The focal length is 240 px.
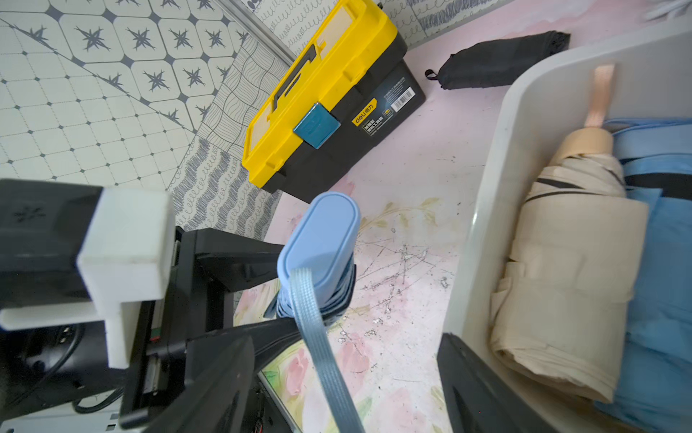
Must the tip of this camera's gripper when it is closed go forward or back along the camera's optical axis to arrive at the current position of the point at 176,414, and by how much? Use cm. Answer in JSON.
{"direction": "back", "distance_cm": 3.6}

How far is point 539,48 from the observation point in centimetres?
27.9

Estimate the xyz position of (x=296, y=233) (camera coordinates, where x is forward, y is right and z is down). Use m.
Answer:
(0.115, -0.022, 0.010)

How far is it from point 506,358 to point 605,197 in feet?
0.347

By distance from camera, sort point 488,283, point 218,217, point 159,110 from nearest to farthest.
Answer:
point 488,283 → point 159,110 → point 218,217

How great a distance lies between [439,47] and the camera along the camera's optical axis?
0.472 m

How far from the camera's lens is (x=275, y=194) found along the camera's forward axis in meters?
0.760

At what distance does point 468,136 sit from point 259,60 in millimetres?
632

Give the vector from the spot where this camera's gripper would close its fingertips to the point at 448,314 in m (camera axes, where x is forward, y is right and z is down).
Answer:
(0.057, 0.066, 0.009)

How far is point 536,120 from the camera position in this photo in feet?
0.604

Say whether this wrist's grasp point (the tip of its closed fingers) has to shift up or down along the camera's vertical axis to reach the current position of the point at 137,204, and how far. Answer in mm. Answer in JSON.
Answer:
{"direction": "up", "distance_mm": 53}

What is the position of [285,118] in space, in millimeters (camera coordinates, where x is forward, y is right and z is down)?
(412, -97, -148)

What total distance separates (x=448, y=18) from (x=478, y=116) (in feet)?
0.864

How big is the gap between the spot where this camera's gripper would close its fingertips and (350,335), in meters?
0.305

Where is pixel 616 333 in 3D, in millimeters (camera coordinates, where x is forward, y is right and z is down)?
(120, 136, 56)

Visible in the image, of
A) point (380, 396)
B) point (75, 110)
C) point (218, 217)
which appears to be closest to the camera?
point (380, 396)

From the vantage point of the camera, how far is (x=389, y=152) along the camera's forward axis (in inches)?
18.27

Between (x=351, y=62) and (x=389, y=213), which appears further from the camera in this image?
(x=389, y=213)

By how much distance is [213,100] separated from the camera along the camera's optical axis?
63.4 centimetres

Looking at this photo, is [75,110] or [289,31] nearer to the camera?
[75,110]

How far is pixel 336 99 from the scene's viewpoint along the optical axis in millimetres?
392

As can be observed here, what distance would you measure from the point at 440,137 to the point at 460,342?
0.362 metres

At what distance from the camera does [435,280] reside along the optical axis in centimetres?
31.3

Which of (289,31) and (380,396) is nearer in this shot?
(380,396)

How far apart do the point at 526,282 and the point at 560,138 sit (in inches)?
4.95

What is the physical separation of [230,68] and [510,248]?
0.751 metres

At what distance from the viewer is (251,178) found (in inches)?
18.96
